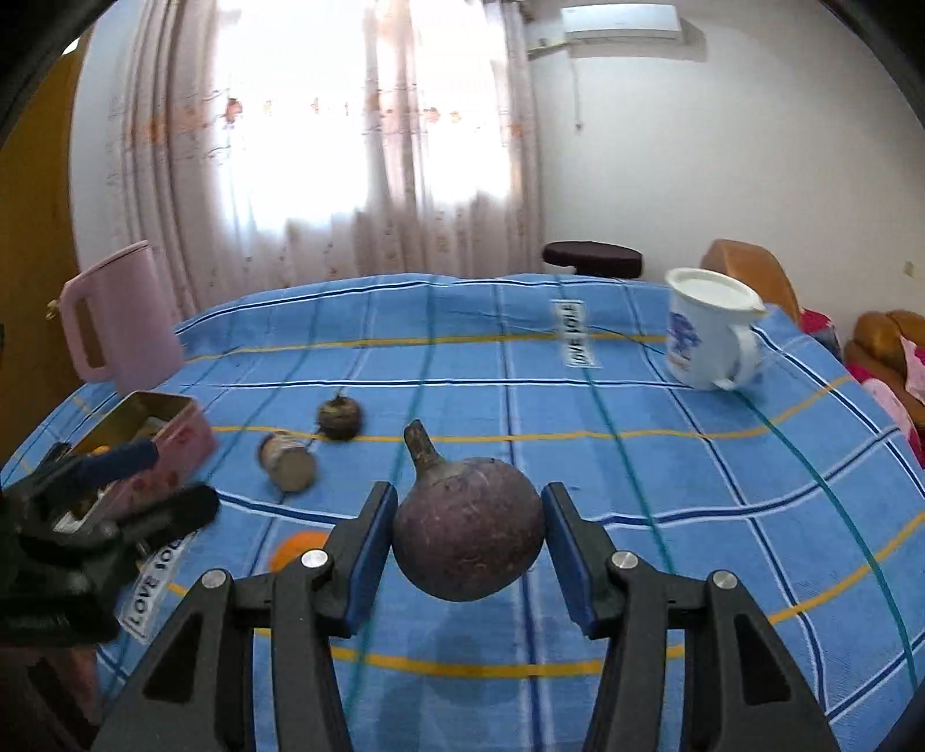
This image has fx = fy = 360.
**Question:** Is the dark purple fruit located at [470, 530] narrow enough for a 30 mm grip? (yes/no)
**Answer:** No.

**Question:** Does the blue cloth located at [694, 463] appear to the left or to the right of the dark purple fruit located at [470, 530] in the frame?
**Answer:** right

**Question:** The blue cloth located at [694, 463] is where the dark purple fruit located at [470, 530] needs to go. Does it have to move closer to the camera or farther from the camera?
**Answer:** farther

